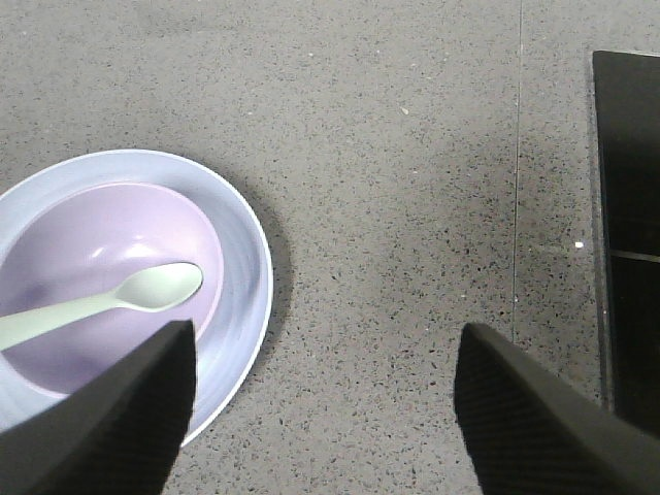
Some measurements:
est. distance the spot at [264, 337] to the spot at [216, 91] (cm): 22.3
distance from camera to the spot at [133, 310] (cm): 34.0
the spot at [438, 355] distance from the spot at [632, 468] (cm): 27.1
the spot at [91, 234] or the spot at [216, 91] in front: spot at [91, 234]
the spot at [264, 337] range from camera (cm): 33.8
